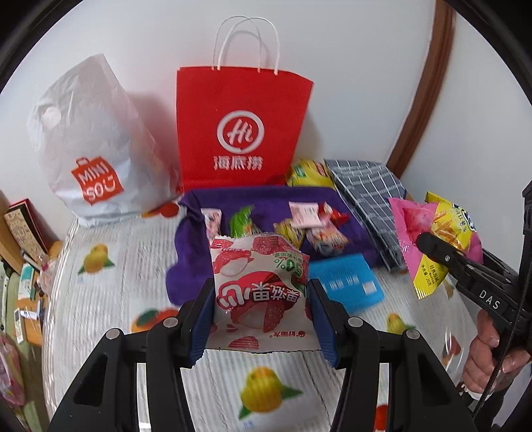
Comparing the red paper bag @ <239, 117> with the chip bag @ <261, 308>, is it an error to call the red paper bag @ <239, 117> the larger one?
Answer:
No.
If you resized a life-size image of the chip bag @ <261, 308> to match the actual dimensions of the red paper bag @ <239, 117>, would you be enlarging it?
Answer:
Yes.
Say someone nudges the blue packet @ <348, 279> straight away from the middle of the picture. Would it slide left or right?
Answer:
Right.
